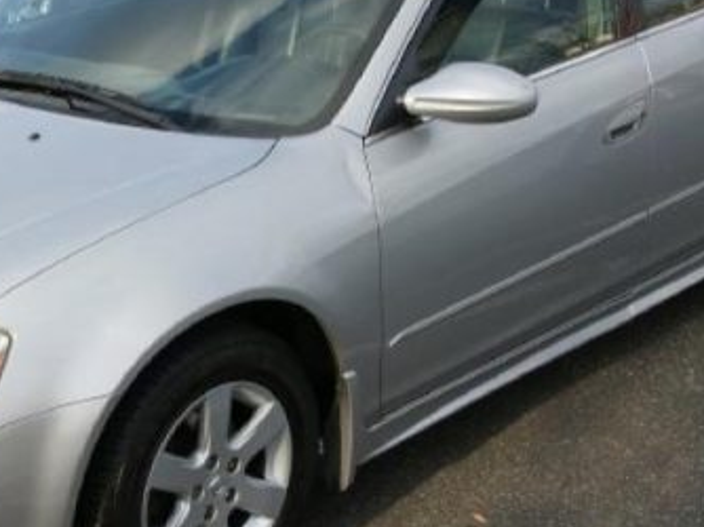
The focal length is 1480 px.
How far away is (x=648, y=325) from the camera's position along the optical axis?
4.98m

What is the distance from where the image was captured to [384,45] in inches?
140

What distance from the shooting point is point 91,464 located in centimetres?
288

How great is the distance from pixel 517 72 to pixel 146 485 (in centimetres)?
151

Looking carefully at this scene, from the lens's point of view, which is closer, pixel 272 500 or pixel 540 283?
pixel 272 500

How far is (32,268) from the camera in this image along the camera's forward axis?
112 inches

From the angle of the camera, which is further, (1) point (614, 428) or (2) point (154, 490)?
(1) point (614, 428)

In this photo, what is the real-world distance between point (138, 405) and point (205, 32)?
1.20 m

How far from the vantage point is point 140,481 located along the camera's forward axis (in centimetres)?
295

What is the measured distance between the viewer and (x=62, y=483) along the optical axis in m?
2.79

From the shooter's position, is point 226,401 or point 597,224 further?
point 597,224

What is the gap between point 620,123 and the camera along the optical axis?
410cm

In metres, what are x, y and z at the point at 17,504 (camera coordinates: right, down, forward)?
(-0.63, 0.45, 2.74)

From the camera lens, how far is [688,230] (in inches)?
179

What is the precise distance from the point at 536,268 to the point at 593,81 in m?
0.56

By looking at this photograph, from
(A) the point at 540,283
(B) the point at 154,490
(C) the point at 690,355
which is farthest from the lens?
(C) the point at 690,355

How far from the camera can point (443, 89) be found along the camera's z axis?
3424mm

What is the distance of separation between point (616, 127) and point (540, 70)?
0.96 ft

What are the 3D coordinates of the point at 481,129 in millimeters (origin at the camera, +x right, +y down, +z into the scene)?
(315, -329, 3684)

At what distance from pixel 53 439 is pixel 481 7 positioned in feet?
5.58

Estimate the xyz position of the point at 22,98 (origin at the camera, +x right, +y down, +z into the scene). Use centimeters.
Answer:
(-82, -41, 363)

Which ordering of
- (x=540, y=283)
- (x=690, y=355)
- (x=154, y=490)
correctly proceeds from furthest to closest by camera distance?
(x=690, y=355) → (x=540, y=283) → (x=154, y=490)

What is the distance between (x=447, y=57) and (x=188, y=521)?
1325mm
